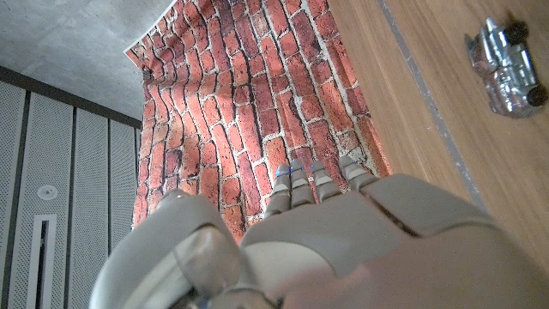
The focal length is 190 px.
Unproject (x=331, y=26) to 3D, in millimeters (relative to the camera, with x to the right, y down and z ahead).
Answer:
(212, -426, 662)

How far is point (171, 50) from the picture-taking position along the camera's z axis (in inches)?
36.30

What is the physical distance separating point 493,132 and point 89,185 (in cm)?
167.3

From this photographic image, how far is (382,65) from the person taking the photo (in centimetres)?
37.9

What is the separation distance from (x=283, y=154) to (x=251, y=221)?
210mm

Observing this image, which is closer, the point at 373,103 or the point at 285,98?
the point at 373,103

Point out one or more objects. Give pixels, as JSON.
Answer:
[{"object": "toy car", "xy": [506, 76]}]

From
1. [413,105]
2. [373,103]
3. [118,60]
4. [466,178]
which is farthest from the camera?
[118,60]

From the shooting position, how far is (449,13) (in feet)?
0.65

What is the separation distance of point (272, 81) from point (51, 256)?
1314mm

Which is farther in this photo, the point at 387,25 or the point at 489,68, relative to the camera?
the point at 387,25

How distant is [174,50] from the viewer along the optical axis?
3.019ft

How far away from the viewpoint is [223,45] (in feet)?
2.71

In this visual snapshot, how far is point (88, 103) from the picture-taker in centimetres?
130.7

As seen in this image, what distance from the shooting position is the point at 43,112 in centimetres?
108.9

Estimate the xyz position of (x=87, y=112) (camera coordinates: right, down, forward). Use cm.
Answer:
(-124.6, -29.8, 129.7)

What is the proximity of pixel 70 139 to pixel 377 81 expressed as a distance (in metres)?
1.64

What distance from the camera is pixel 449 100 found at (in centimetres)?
23.2
